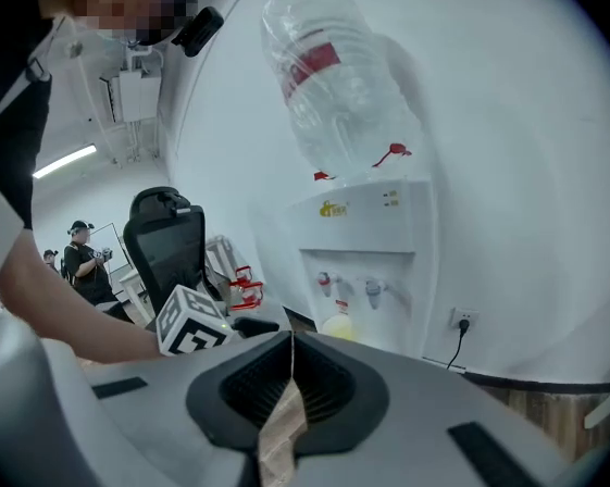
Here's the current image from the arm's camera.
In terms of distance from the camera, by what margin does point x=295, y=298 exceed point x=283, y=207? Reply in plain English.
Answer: The range offset of point x=295, y=298 beyond point x=283, y=207 is 25.6 cm.
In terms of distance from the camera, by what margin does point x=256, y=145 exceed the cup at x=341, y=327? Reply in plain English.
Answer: The range offset of point x=256, y=145 beyond the cup at x=341, y=327 is 34.3 cm.
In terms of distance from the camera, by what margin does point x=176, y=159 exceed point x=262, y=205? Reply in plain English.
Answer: The range offset of point x=176, y=159 beyond point x=262, y=205 is 95.1 cm.
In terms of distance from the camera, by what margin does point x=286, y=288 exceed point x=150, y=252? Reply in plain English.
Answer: The range offset of point x=286, y=288 beyond point x=150, y=252 is 62.0 cm.
